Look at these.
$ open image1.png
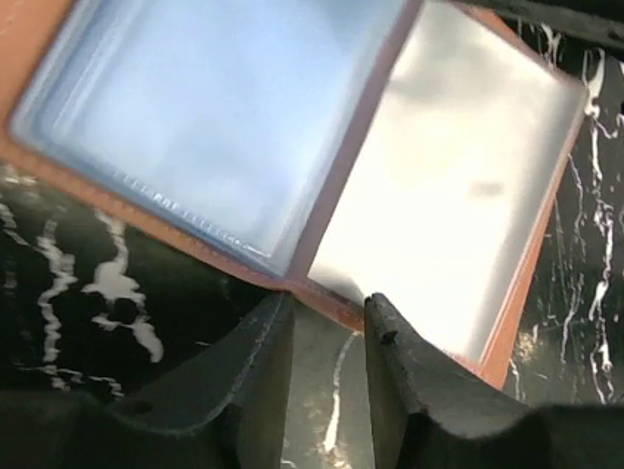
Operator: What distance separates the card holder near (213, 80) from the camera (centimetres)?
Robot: 12.8 cm
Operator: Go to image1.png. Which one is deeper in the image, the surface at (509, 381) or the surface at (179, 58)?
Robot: the surface at (509, 381)
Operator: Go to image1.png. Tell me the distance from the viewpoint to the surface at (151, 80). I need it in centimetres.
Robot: 12.0 cm
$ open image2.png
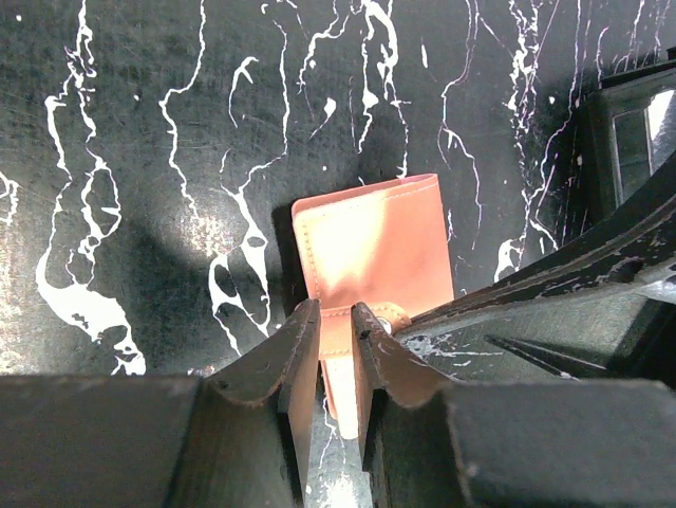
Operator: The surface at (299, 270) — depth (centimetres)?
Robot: 17.9 cm
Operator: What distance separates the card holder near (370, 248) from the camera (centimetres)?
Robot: 17.4 cm
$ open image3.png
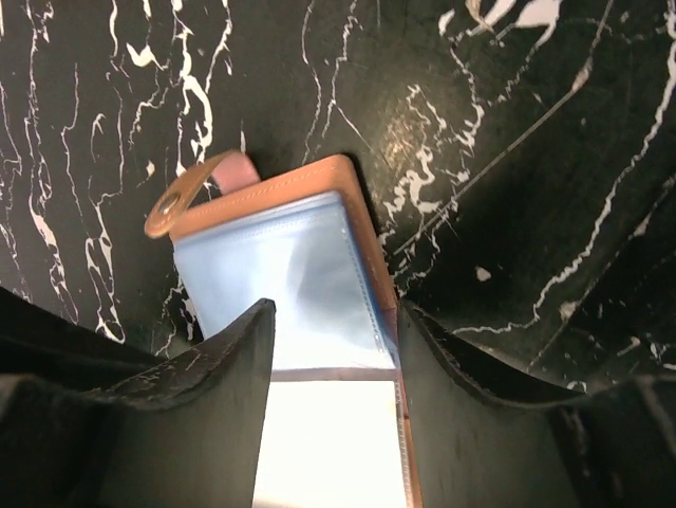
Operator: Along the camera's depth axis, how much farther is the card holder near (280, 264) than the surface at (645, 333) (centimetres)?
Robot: 4.5 cm
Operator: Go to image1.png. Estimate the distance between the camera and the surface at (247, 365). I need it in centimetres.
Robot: 9.5 cm
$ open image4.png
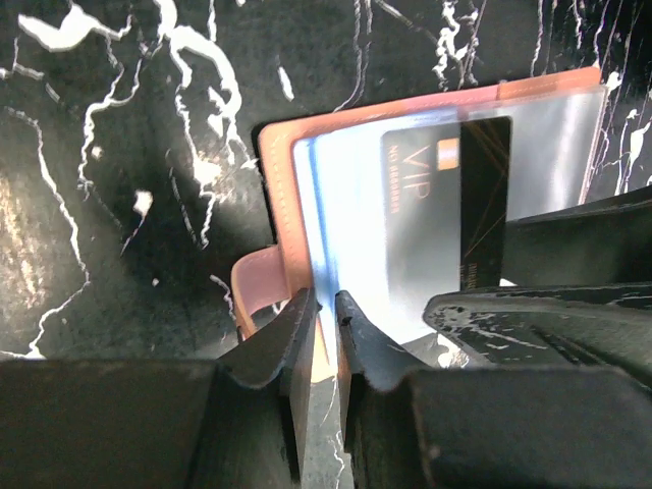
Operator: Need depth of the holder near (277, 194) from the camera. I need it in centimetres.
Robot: 13.7 cm
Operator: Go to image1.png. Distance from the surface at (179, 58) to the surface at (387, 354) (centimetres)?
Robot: 7.5 cm
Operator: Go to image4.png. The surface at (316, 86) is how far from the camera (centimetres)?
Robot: 13.6 cm
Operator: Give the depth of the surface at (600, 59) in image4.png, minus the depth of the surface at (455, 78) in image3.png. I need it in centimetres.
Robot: 8.1 cm
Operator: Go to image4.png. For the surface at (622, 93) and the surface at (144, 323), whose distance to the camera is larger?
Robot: the surface at (622, 93)
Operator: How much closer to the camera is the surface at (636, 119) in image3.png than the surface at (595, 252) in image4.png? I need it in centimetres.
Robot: 5.3 cm
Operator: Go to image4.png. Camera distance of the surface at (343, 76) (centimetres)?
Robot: 13.9 cm
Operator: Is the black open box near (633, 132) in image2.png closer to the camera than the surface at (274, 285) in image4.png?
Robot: no
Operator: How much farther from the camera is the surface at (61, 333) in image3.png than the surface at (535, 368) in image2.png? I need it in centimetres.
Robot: 3.1 cm
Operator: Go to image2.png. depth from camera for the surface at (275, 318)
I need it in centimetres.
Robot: 17.6 cm
